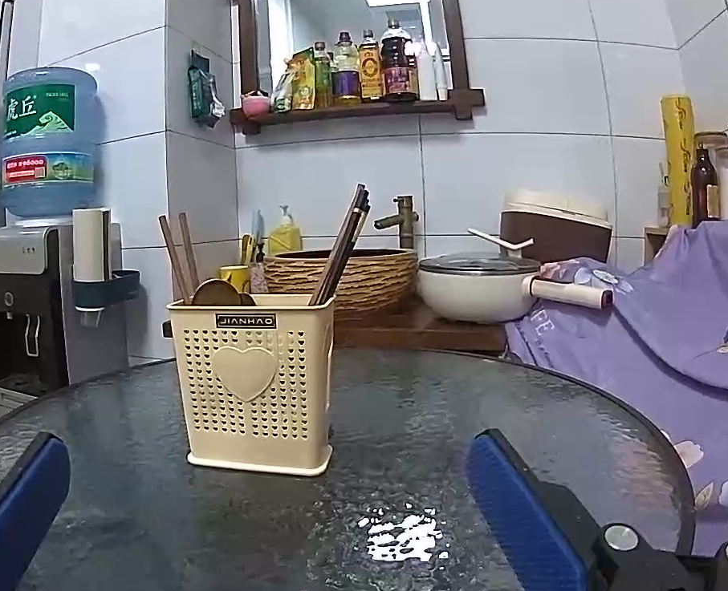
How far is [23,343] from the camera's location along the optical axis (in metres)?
1.00

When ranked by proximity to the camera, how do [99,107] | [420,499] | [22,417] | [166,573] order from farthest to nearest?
1. [99,107]
2. [22,417]
3. [420,499]
4. [166,573]

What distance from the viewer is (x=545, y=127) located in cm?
133.8

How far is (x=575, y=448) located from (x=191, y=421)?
1.260ft

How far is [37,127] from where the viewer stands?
0.93 meters

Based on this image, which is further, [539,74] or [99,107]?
[539,74]

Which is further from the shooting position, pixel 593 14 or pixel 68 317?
pixel 593 14

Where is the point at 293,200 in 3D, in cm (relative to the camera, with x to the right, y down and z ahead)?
(-21.5, -29.7, 150.4)

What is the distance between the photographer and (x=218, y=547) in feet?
1.02

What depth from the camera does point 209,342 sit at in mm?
408

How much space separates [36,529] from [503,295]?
0.98 m

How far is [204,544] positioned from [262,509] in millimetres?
63

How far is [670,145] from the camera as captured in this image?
1124 millimetres

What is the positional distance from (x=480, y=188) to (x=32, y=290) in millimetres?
1222

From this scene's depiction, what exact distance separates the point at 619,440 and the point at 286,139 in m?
1.30

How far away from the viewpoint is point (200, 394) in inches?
16.53

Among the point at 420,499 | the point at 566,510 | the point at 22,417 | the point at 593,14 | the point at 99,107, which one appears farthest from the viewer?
the point at 593,14

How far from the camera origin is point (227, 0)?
1.41m

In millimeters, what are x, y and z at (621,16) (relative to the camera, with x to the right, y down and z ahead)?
(862, -850, 1224)

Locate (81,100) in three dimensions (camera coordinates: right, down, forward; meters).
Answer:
(-0.684, -0.495, 1.015)

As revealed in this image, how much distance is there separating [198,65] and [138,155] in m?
0.33

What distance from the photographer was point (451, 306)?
40.83 inches

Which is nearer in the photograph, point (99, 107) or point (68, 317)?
point (68, 317)
